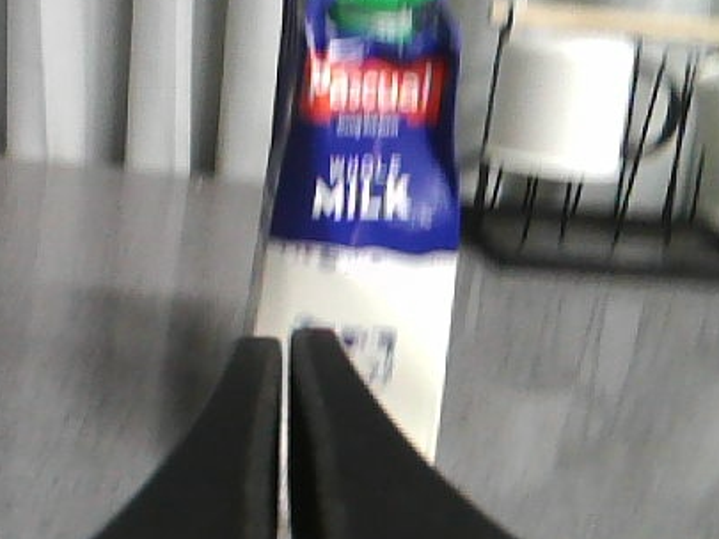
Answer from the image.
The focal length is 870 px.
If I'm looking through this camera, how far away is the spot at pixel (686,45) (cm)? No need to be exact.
66 centimetres.
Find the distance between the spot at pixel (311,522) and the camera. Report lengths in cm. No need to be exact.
8 centimetres.
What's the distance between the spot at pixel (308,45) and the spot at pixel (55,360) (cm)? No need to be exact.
23 centimetres.
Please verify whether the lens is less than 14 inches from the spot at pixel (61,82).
Nope.
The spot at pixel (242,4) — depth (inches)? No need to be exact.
29 inches.
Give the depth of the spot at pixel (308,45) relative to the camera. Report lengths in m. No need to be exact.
0.28 metres.
